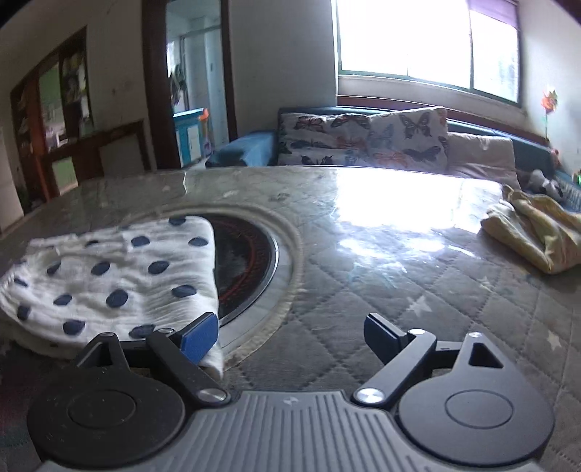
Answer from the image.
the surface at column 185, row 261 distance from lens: 0.284 m
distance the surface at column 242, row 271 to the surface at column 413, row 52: 3.141 m
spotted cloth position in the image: column 108, row 276
